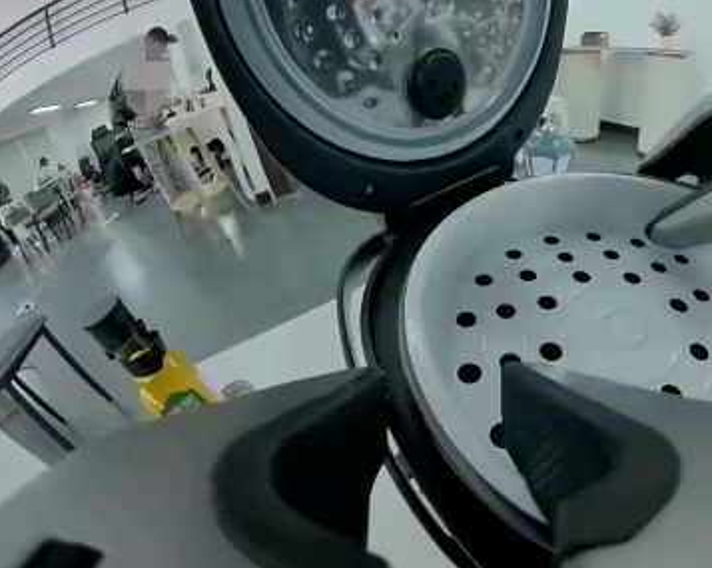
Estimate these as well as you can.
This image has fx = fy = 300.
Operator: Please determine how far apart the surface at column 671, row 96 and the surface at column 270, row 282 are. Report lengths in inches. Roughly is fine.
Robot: approx 102 in
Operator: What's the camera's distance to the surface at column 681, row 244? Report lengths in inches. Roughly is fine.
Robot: Roughly 4 in from the viewpoint.
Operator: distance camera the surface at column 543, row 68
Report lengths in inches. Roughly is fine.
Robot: Around 7 in.
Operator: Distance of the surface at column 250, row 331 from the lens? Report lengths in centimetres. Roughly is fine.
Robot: It's roughly 131 cm from the lens.
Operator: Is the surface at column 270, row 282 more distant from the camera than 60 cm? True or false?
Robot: true
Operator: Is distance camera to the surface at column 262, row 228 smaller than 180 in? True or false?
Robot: true
